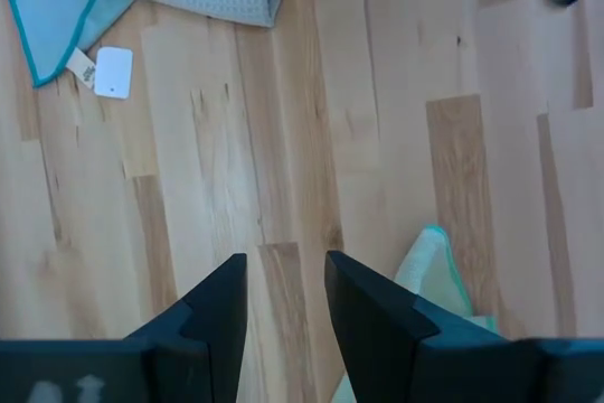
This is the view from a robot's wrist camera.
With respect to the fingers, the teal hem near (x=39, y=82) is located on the left.
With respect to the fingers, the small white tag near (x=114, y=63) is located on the left.
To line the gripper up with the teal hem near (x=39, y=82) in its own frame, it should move 237 mm to the left and 48 mm up.
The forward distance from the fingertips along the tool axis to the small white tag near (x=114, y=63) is 300 mm.
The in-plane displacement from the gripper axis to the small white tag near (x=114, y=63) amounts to 151 mm to the left and 66 mm up.
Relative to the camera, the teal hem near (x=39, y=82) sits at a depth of 384 mm.
